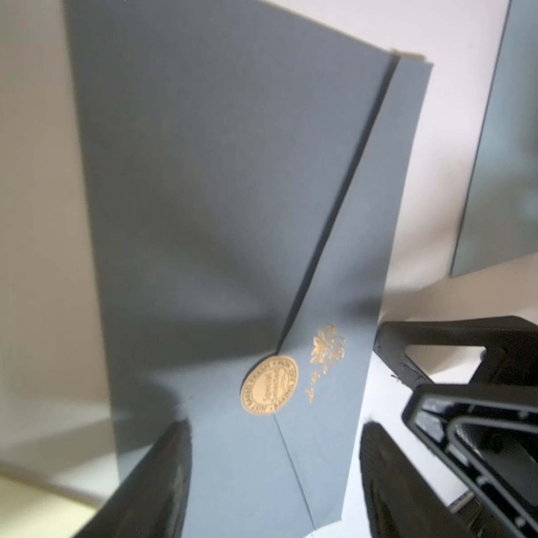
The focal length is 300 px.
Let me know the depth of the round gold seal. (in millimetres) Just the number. 119
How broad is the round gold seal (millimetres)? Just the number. 26
